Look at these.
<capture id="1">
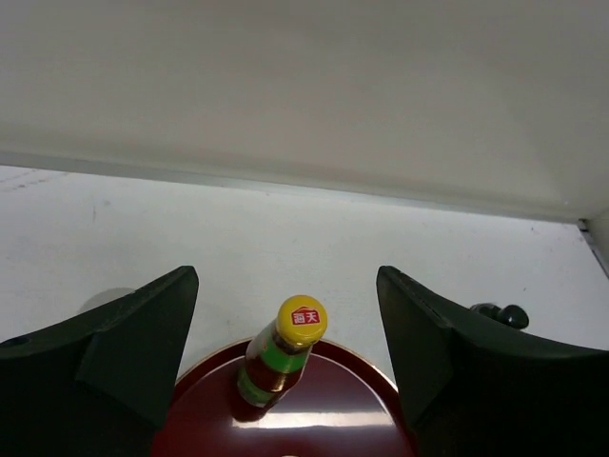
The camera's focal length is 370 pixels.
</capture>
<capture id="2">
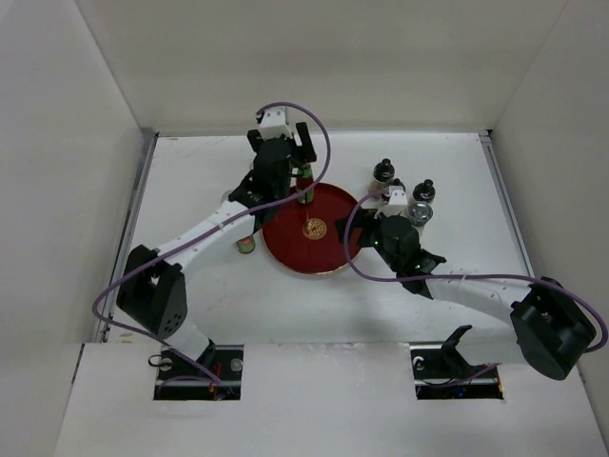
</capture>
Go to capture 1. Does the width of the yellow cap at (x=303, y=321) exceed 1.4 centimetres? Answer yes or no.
yes
